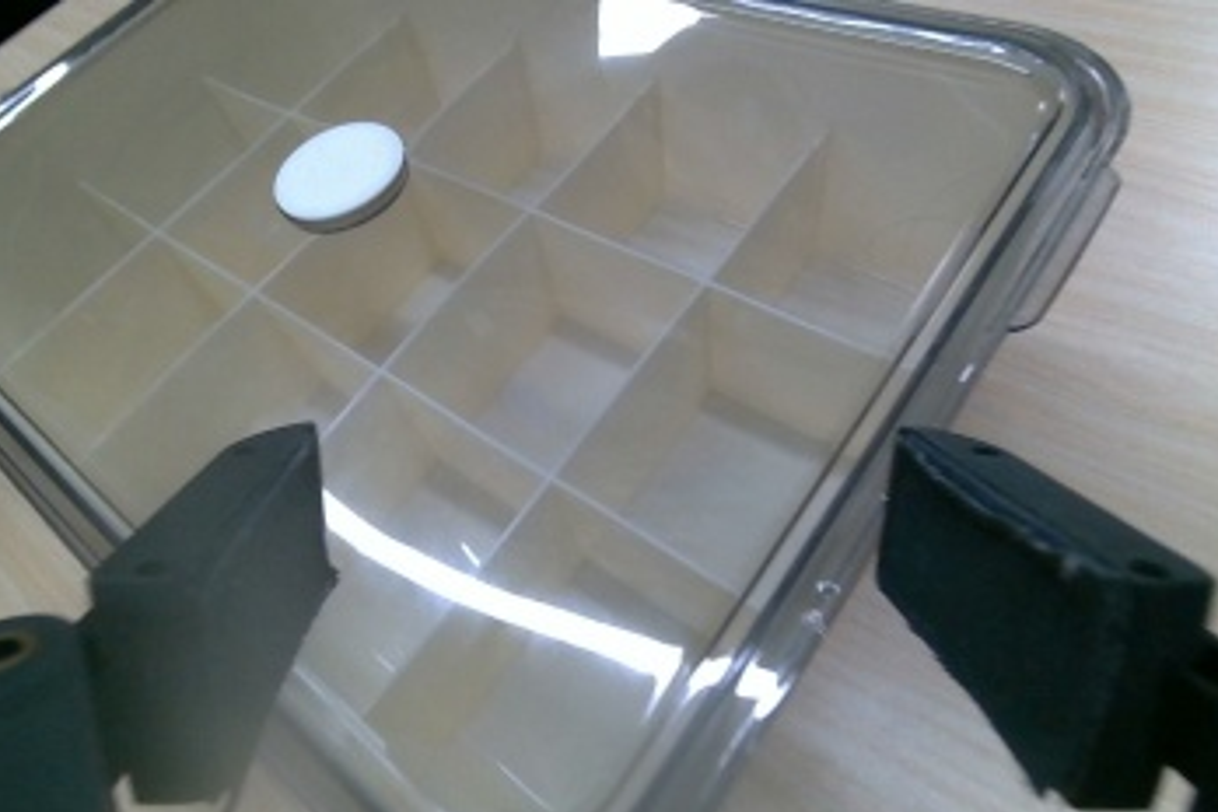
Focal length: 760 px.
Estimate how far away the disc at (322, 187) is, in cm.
19.0
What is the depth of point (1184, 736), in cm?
6.3
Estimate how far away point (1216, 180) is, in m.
0.225
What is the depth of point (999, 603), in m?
0.074
